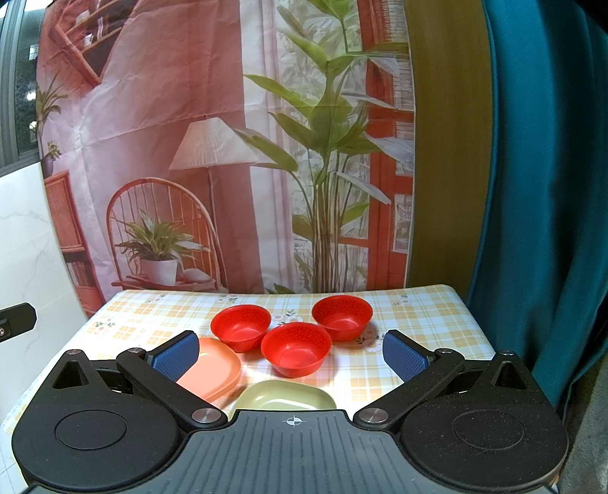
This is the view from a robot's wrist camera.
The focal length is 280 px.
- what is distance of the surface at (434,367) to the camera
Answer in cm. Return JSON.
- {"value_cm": 7.7}
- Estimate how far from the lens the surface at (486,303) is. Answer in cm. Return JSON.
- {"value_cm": 53.0}
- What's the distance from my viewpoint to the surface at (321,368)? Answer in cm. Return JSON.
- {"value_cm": 48.1}
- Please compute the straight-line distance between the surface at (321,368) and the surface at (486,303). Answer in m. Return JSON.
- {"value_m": 0.404}
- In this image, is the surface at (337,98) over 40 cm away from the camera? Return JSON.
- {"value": true}
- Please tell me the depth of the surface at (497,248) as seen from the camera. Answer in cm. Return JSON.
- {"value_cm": 51.2}
